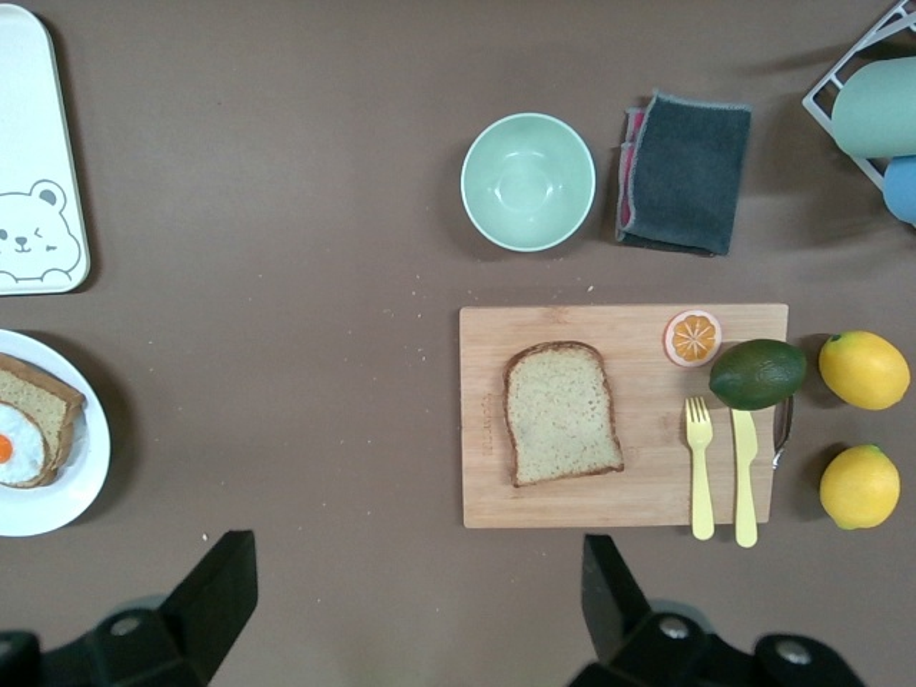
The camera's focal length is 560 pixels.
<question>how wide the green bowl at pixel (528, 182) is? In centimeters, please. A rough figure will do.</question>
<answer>12</answer>
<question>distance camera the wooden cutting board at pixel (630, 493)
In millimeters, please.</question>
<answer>587</answer>
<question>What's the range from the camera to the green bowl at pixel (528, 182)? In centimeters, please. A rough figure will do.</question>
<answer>53</answer>
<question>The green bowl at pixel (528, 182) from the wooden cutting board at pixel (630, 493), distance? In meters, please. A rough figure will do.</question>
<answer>0.34</answer>
